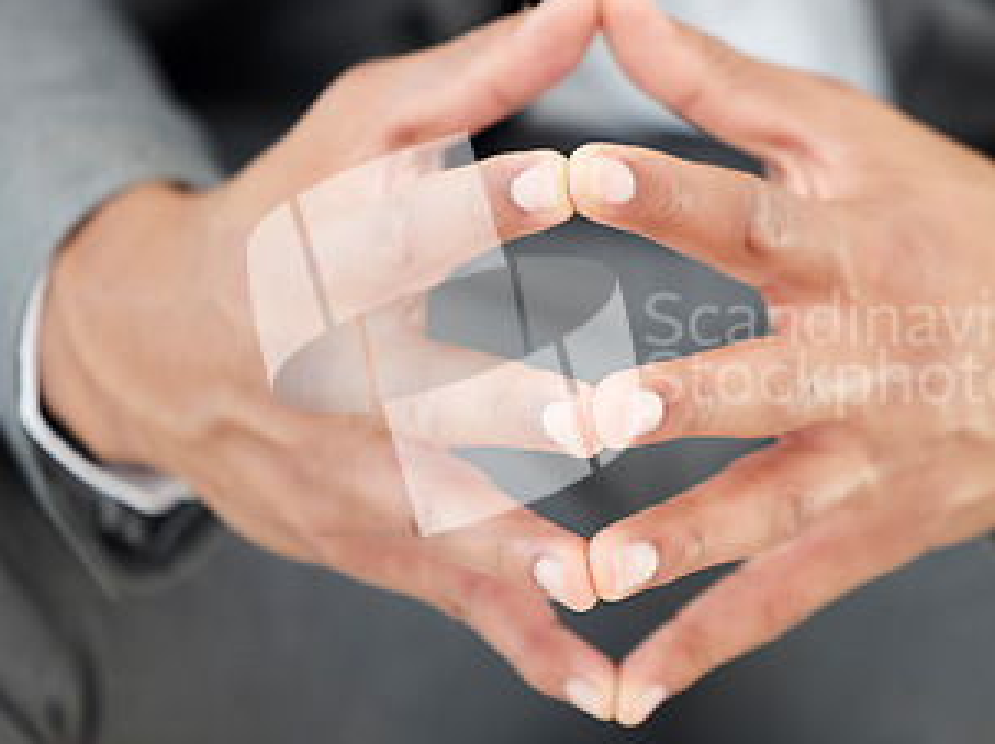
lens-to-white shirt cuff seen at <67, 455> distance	57.3 cm
